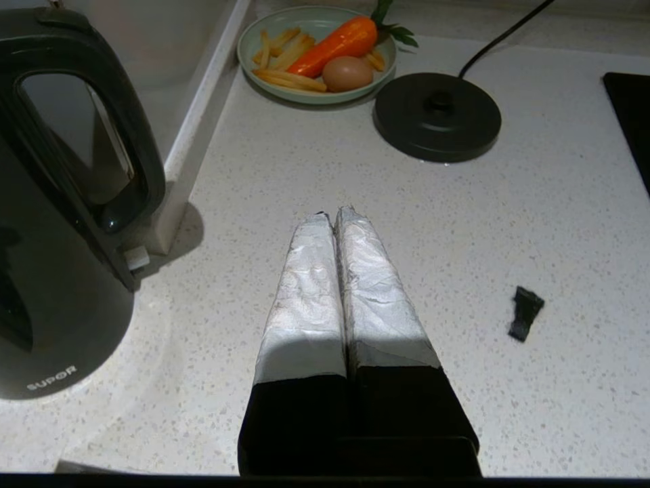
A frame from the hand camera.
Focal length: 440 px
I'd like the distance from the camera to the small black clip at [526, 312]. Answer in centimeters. 38.7
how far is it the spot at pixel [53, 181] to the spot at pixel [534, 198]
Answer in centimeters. 43.2
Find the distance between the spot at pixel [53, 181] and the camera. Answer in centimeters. 24.0
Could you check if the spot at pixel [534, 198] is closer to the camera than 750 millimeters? yes
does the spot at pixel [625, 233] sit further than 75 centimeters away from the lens no
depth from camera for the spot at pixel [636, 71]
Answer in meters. 0.604
